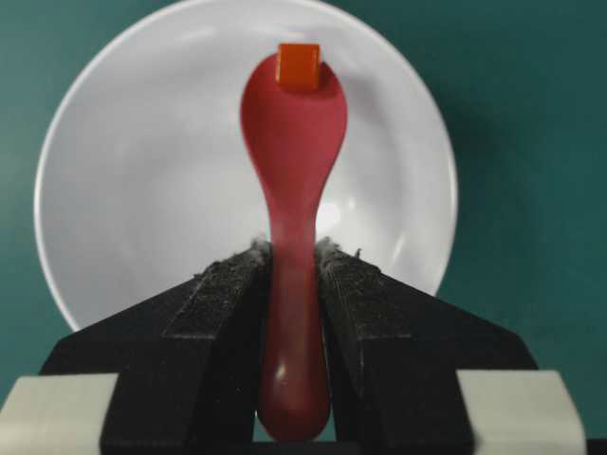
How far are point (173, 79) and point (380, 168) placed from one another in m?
0.096

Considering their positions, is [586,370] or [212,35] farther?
[586,370]

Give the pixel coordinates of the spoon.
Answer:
[294, 142]

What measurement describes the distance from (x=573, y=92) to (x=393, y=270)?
131mm

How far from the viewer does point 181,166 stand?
28.3 centimetres

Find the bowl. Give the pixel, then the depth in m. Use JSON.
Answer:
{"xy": [123, 171], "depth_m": 0.268}

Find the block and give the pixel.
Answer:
[300, 64]

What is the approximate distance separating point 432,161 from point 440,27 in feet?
0.326

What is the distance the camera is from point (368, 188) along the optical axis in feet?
0.877

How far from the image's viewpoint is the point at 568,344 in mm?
279

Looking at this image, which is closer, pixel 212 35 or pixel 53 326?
pixel 212 35

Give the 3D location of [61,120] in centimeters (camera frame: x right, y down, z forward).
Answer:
(-9.1, -4.4, 23.6)

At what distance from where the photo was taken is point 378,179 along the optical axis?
0.262 meters

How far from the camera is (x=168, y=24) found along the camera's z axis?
0.240 metres

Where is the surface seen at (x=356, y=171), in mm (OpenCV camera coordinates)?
(25, -29, 272)

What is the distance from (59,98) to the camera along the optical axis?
30.7 centimetres

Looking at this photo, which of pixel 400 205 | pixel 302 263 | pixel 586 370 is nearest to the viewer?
pixel 302 263

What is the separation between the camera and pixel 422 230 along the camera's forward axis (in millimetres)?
231

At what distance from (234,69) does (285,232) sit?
130mm

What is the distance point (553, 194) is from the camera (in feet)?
0.934
